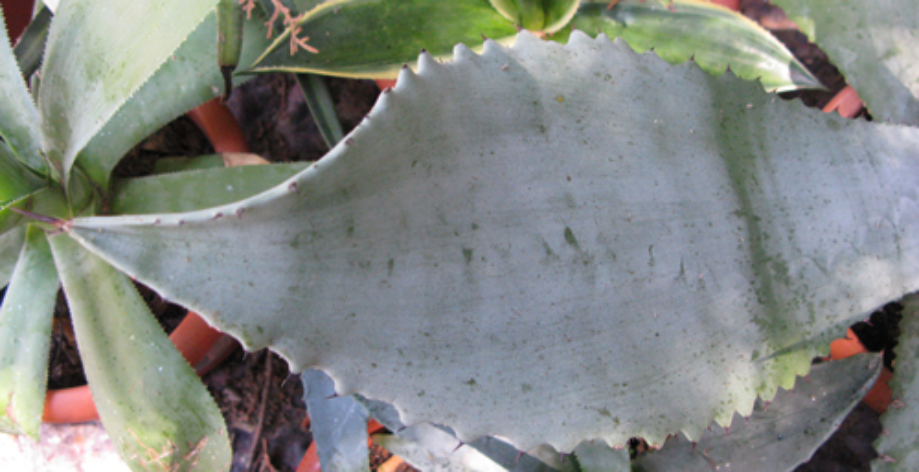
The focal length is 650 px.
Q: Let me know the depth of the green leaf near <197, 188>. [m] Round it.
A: Approximately 0.36 m
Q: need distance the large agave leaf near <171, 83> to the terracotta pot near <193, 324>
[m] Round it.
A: Approximately 0.15 m
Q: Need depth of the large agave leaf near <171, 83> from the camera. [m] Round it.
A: Approximately 0.37 m
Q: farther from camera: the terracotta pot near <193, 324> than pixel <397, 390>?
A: Yes
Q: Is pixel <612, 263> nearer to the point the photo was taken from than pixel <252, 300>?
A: No
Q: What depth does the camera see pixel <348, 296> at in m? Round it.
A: Approximately 0.23 m
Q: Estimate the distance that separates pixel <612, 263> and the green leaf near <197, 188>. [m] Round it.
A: Approximately 0.23 m
